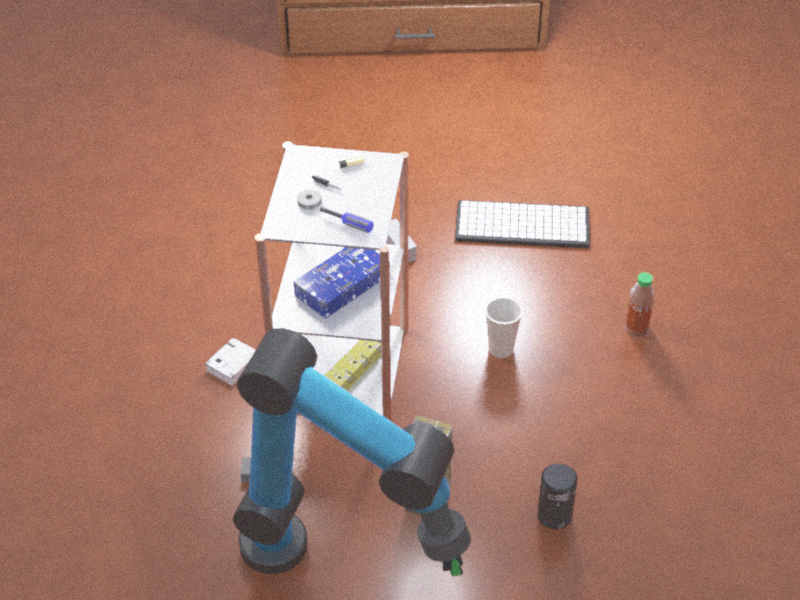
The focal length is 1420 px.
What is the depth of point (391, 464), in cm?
228.0
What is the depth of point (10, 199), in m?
3.314
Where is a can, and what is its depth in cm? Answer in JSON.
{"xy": [557, 496], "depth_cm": 257.9}
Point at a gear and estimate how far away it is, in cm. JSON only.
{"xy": [309, 199], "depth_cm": 257.1}
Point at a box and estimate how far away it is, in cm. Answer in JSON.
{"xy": [338, 280], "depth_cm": 272.1}
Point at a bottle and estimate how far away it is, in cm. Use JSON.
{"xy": [640, 306], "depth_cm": 293.7}
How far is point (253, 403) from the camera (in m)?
2.255
